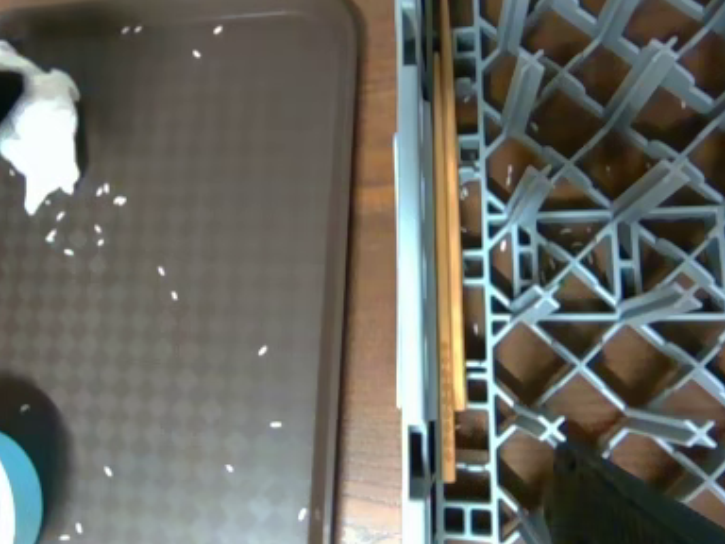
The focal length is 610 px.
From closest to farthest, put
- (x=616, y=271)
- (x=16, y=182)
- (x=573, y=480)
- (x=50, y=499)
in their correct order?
1. (x=573, y=480)
2. (x=616, y=271)
3. (x=50, y=499)
4. (x=16, y=182)

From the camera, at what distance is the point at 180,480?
358 millimetres

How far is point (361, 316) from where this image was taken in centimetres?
36.5

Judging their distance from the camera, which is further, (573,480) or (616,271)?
(616,271)

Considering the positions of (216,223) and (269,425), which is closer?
(269,425)

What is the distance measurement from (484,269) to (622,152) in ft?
0.328

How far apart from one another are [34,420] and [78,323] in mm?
69

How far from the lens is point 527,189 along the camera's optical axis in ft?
0.967

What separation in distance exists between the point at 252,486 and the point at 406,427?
0.141 metres

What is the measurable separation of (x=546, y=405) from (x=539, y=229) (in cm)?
9.5

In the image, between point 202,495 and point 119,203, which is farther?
point 119,203

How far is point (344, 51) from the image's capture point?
39.1 cm

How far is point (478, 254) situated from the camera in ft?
1.139

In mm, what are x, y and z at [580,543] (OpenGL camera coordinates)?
(28, -35, -83)

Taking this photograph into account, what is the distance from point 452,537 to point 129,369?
213 mm

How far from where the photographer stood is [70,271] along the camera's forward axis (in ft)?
1.275

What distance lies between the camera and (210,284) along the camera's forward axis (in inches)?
14.80

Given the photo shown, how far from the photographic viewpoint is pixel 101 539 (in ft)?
1.170

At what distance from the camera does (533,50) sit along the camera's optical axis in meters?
0.378

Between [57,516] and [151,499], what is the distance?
0.216 feet

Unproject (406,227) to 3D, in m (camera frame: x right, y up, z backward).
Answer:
(0.018, 0.019, -0.270)

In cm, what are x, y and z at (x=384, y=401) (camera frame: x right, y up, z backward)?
(1.1, -7.4, -35.5)

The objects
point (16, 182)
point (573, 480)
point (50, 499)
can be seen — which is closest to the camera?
point (573, 480)
